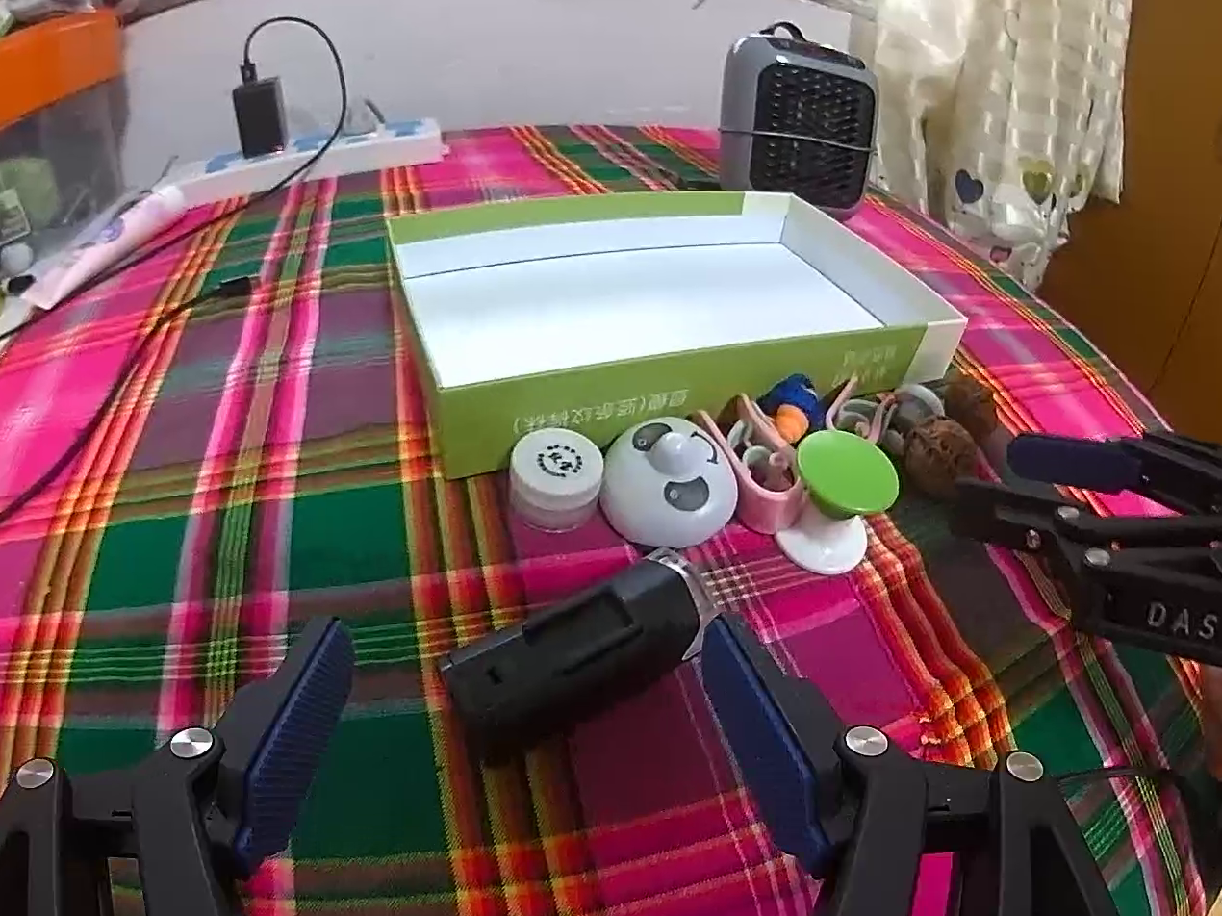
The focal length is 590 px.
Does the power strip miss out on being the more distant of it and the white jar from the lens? no
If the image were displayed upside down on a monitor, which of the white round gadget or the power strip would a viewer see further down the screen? the power strip
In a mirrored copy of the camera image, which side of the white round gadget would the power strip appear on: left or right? right
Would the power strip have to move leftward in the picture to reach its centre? no
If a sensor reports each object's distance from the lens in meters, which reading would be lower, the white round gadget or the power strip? the white round gadget
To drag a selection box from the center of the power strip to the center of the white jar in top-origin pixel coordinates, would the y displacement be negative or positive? positive
